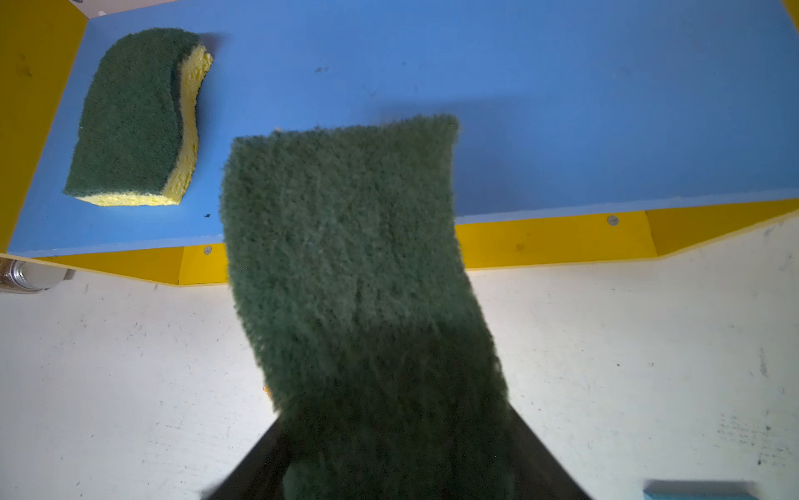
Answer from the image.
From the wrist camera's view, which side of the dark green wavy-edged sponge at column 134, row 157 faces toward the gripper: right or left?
right
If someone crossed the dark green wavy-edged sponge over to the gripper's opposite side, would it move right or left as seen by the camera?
right
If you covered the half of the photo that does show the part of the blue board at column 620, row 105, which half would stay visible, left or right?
left
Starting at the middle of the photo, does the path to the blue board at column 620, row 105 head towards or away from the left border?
away from
